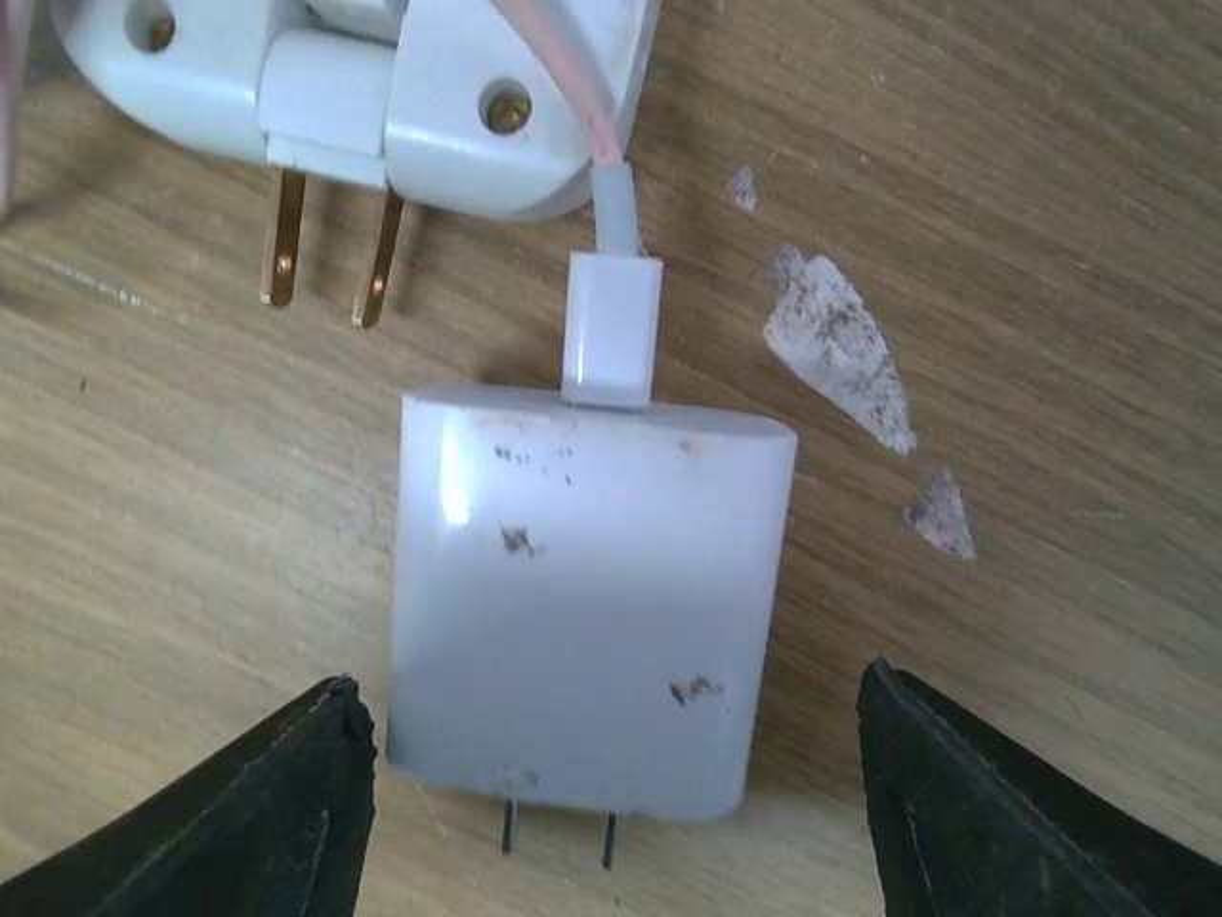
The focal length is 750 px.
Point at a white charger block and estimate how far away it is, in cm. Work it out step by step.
Position in the image: (587, 562)
Edge pixels: (559, 804), (601, 409)
Size in pixels = √((601 - 559)² + (804 - 409)²) = 397 px
Physical size ≈ 4.3 cm
Depth = focal length · physical size / size in pixels = 750 · 4.3 / 397 = 8.1 cm
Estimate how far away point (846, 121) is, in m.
0.092
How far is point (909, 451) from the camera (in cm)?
9.8
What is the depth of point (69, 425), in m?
0.104
